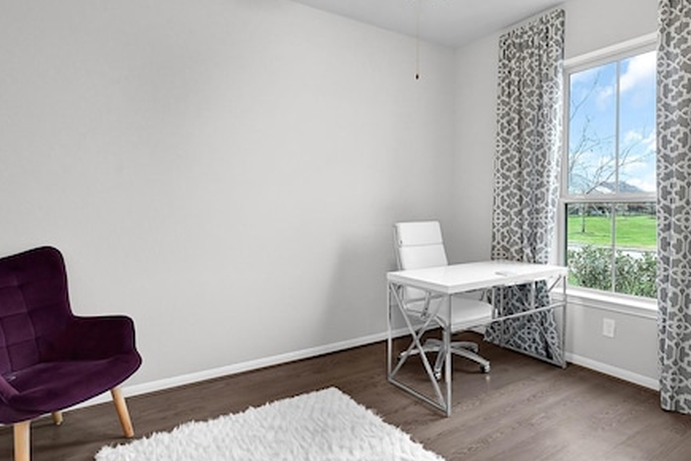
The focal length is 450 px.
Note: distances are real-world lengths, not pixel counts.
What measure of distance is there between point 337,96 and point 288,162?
0.70 m

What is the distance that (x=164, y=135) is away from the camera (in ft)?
9.70

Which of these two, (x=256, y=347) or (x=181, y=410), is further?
(x=256, y=347)

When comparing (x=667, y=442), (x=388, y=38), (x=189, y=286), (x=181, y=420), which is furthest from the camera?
(x=388, y=38)

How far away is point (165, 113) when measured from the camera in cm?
296

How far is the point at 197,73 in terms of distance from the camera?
3.03 m

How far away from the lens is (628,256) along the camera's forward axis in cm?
303

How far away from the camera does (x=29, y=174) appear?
2.62 meters

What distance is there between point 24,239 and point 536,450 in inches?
115

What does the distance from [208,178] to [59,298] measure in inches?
42.5

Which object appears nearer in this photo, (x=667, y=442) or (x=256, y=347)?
(x=667, y=442)

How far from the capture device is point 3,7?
253 cm

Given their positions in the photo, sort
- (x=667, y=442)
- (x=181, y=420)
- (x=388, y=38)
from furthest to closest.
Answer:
(x=388, y=38)
(x=181, y=420)
(x=667, y=442)

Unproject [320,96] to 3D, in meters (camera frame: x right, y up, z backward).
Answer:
(-0.18, 1.05, -3.50)

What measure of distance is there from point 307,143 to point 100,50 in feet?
4.59

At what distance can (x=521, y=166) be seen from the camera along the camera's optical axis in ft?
11.4

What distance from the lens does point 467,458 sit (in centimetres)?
210

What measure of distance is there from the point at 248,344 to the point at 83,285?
1.10 meters

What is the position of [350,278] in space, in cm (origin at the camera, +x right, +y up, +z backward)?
(6, -40, -372)

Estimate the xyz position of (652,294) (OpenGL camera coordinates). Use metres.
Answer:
(2.11, -0.44, -2.89)

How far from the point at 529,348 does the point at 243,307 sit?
2.21 m

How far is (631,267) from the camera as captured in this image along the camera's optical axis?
3.01m
